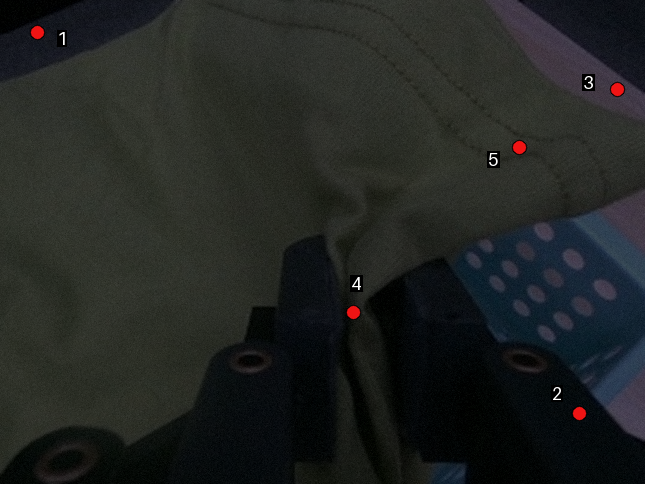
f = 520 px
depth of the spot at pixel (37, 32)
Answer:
122.2cm.
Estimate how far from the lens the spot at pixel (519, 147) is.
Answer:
9.6cm.
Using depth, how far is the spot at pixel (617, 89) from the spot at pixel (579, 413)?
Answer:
35.0cm.
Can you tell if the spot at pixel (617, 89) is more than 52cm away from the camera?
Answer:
Nope.
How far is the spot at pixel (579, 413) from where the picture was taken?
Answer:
6.1cm.
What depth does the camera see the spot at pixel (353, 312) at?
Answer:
8.7cm.
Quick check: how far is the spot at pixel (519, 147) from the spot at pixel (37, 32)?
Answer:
142.0cm.
